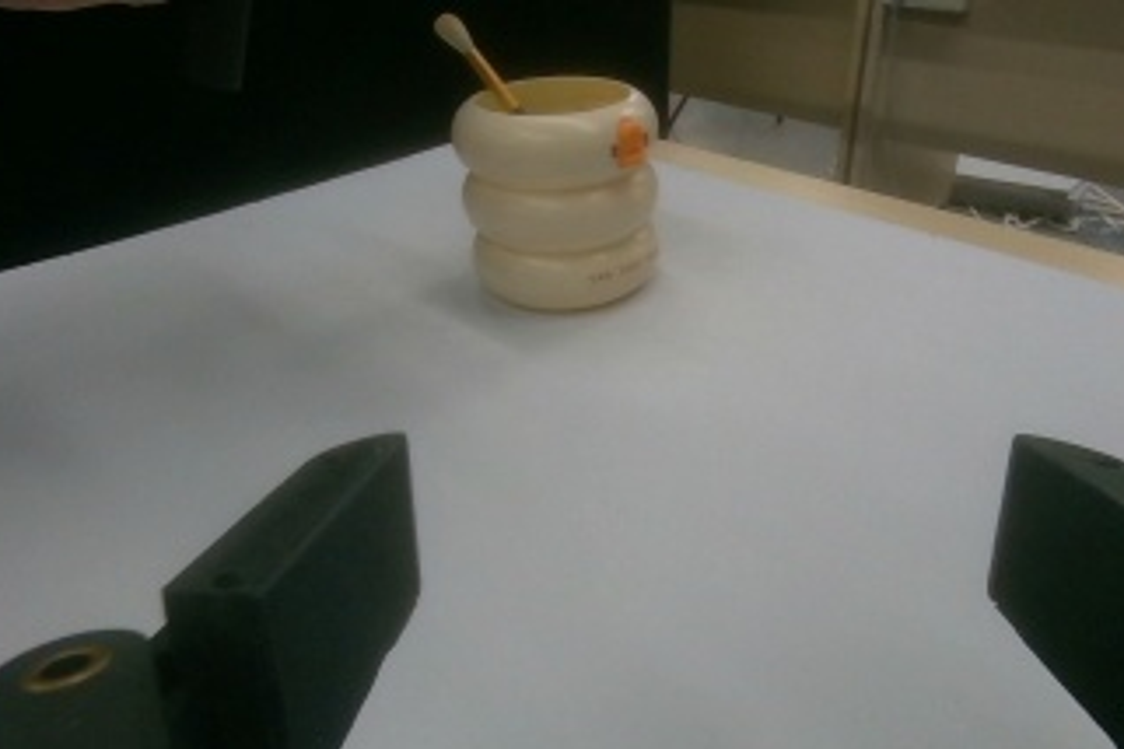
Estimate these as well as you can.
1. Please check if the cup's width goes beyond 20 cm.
No
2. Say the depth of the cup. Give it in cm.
35.7
